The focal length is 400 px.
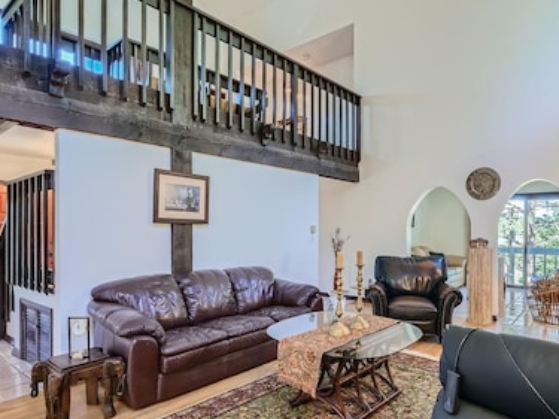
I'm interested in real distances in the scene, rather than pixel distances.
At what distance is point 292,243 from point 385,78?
3176mm

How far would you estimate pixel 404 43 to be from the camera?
634 centimetres

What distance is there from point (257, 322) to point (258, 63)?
612cm

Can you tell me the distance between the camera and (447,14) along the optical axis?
591cm

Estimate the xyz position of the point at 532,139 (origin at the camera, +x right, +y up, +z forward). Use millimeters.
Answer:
(3419, 930, 5158)

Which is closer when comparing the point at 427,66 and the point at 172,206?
the point at 172,206

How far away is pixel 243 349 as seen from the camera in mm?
3574

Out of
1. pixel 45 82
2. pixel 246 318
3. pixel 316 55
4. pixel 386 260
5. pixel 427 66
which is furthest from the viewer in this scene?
pixel 316 55

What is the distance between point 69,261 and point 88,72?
5.38ft

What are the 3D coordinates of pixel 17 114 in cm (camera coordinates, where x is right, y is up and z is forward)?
(-191, 69, 311)

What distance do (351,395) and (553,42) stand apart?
5.15 meters

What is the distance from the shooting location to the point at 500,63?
5.45 metres

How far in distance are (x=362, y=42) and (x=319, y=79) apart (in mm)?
1551

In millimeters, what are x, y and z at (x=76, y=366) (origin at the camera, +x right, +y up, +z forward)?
(-1384, -1088, 2774)

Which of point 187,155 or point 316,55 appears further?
point 316,55

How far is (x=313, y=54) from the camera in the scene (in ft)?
26.5

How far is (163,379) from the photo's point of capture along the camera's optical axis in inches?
120

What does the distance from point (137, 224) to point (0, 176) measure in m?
3.84

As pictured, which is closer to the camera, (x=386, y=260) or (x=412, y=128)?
(x=386, y=260)

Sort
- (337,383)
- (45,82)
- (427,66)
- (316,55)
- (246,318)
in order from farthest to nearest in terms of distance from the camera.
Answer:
(316,55) → (427,66) → (246,318) → (45,82) → (337,383)

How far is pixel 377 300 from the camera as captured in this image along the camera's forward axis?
4.44 metres

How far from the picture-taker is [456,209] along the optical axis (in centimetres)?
835

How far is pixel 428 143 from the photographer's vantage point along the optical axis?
6059 millimetres
